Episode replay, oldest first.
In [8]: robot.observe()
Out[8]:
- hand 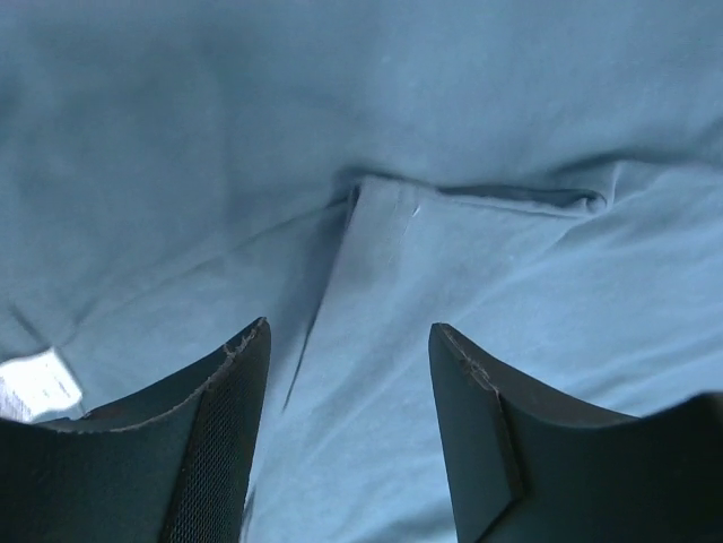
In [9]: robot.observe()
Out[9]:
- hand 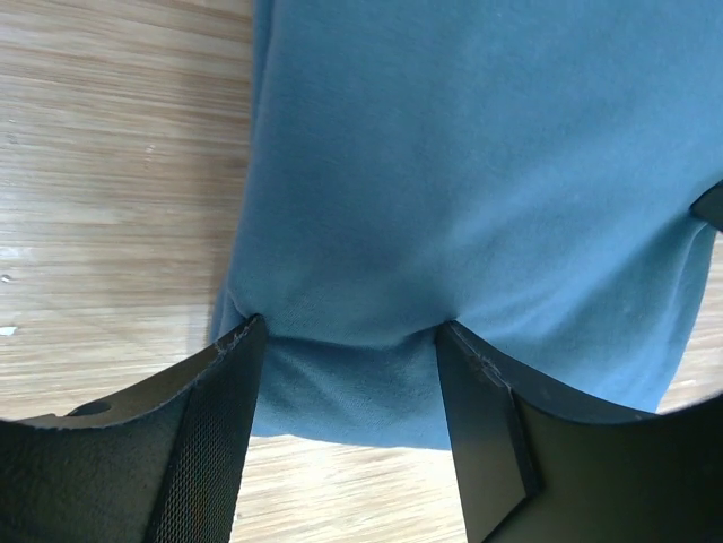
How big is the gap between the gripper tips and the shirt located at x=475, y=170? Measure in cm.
approx. 6.4 cm

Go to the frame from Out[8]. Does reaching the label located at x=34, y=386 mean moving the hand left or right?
left

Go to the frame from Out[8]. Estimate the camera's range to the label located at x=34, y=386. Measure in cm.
approx. 16.7 cm

